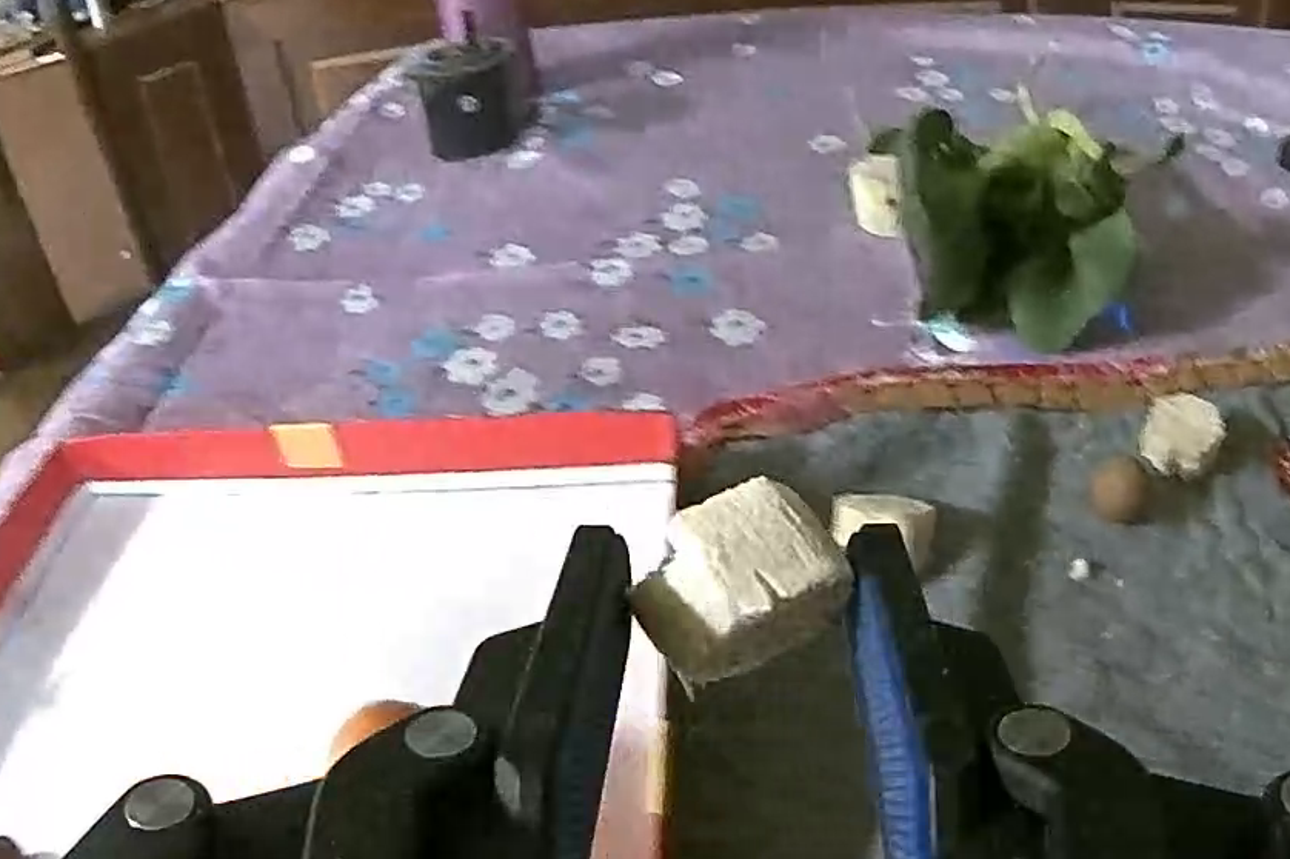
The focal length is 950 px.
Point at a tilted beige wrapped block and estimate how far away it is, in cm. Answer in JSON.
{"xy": [744, 601], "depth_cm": 10.5}
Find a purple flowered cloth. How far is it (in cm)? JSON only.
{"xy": [551, 254], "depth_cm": 46.2}
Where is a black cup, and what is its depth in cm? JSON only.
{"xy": [470, 100], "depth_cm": 55.6}
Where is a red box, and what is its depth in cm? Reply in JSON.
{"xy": [13, 516], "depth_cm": 28.0}
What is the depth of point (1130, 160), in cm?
51.0
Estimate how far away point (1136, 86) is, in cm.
60.3
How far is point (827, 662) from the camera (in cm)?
25.0
